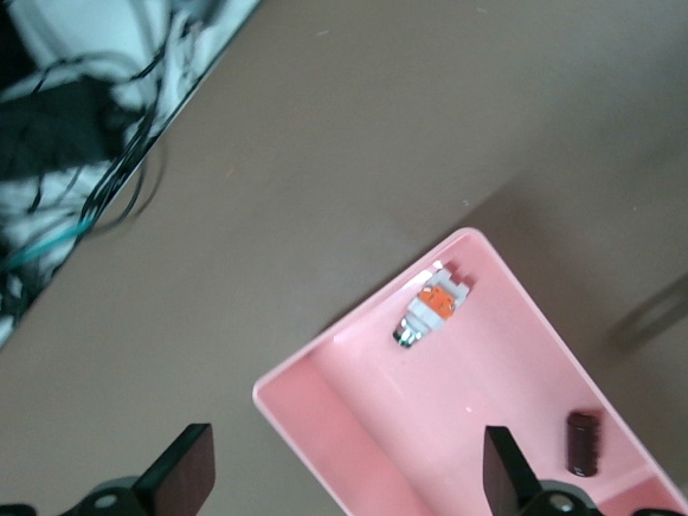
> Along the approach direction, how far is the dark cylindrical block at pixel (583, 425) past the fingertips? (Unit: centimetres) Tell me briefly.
25.9cm ahead.
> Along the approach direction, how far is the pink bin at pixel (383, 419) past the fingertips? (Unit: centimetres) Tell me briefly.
31.5cm ahead.
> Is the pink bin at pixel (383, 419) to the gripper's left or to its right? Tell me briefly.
I'd say right.
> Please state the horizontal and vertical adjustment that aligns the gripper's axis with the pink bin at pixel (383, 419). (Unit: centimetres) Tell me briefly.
Shift 1.5cm right and 11.5cm down.
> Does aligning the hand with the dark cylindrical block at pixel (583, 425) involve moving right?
yes
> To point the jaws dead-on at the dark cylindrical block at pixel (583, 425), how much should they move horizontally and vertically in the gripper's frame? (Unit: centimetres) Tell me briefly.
You'd move 20.4cm right and 9.8cm down.
